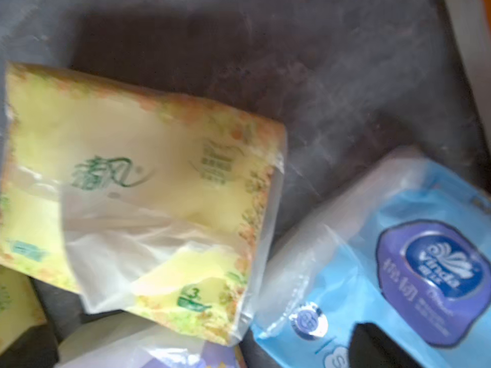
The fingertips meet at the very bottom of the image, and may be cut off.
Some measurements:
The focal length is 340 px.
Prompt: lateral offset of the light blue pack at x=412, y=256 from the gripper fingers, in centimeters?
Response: Probably 8.5 centimeters right.

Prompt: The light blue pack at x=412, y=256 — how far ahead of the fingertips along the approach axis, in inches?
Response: About 1.6 inches along the axis.

